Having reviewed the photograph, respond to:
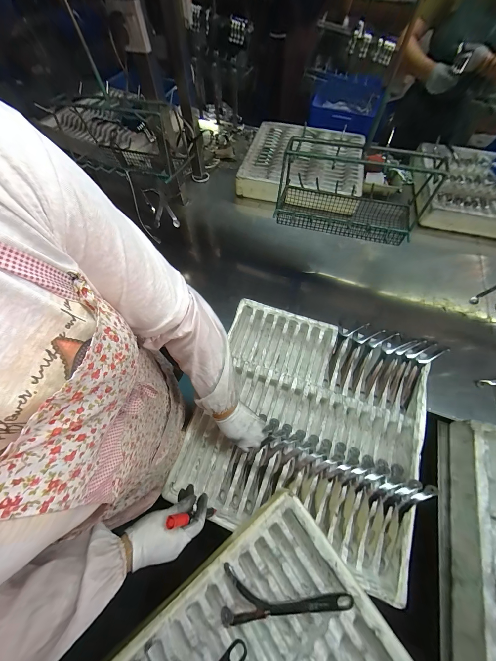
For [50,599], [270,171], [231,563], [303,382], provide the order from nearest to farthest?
[50,599]
[231,563]
[303,382]
[270,171]

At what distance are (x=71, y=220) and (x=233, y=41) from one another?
153.2cm

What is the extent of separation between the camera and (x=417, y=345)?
1.991ft

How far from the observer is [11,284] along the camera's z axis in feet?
0.499

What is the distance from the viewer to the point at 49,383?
0.177 metres

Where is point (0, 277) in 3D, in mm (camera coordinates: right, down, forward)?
(-157, -33, 148)

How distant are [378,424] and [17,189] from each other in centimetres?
73.7

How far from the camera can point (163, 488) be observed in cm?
53.6

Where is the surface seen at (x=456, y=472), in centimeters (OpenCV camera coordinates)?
(51.6, 35.2, 57.8)

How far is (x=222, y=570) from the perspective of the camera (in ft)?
1.340

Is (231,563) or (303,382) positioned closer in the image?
(231,563)

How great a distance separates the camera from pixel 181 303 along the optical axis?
1.022 feet

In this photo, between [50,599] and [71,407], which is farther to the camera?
[50,599]

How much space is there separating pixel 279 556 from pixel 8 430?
0.492m

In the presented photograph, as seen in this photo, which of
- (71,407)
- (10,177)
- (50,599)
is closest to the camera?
(10,177)

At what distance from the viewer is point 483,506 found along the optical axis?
1.642 ft

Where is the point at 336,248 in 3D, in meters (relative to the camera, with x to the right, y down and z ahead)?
(0.383, -0.355, 1.009)

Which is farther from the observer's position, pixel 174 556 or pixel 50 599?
pixel 174 556

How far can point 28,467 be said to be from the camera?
6.71 inches

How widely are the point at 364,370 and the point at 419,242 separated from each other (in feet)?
2.516

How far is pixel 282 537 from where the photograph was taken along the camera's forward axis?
479mm

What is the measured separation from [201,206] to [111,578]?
1.244 m

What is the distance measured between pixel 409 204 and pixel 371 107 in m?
0.937
